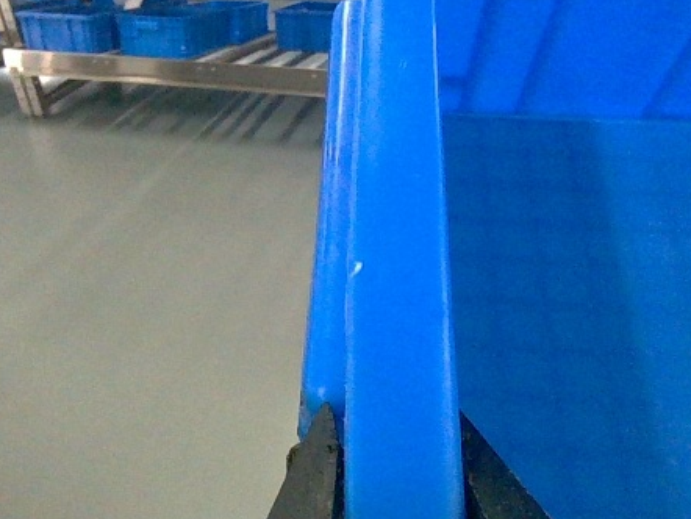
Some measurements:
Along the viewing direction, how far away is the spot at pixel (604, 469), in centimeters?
Somewhere near 23.5 centimeters.
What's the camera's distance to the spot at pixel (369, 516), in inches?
2.9 inches, roughly.
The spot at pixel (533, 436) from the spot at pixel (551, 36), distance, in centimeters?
It comes to 17.0 centimeters.
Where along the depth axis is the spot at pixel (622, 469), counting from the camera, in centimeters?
The spot at pixel (622, 469) sits about 23.6 centimeters away.
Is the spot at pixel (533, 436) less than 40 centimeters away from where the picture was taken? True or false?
True.
